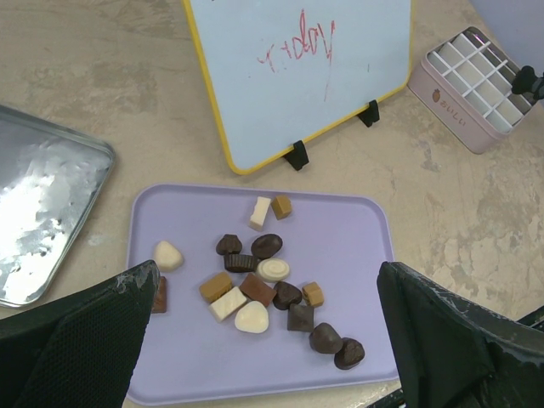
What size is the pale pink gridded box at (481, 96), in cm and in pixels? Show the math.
Real size: about 18.0 cm
Edge pixels: (434, 49), (513, 127)
Size in the image = sqrt((513 - 434)^2 + (127 - 49)^2) = 111 px
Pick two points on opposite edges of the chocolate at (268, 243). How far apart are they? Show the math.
Real size: about 3.2 cm
Edge pixels: (256, 256), (277, 235)
Size in the image = sqrt((277 - 256)^2 + (256 - 235)^2) = 30 px
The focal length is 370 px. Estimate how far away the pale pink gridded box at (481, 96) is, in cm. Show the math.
Distance from the camera = focal length * real size / size in the image = 370 * 18.0 / 111 = 60.0 cm
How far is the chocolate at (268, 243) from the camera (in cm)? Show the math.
Distance from the camera = focal length * real size / size in the image = 370 * 3.2 / 30 = 39.5 cm
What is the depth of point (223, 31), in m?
0.342
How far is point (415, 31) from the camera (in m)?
0.691
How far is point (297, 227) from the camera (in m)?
0.442
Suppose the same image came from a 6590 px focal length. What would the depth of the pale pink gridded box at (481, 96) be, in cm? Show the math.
Distance from the camera = focal length * real size / size in the image = 6590 * 18.0 / 111 = 1068.6 cm
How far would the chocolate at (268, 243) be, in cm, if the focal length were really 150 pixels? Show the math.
Distance from the camera = focal length * real size / size in the image = 150 * 3.2 / 30 = 16.0 cm
